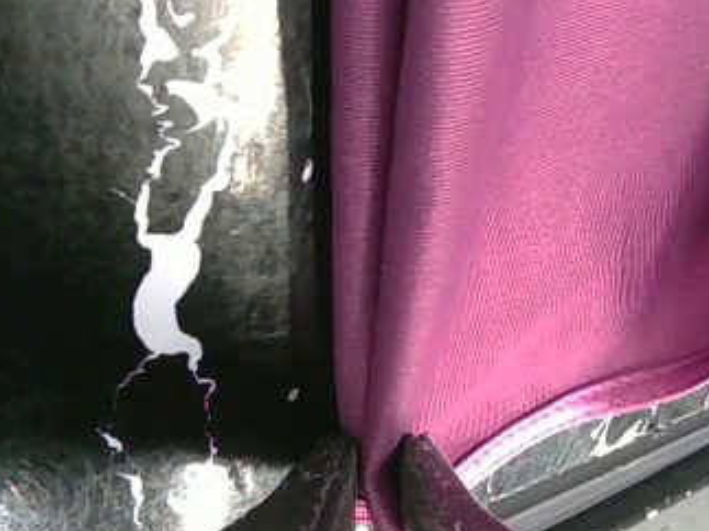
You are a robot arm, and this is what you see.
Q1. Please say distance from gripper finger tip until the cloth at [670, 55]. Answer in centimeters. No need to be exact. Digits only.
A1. 8

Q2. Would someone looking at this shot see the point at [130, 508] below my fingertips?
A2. yes

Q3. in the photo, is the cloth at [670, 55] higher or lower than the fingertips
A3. higher

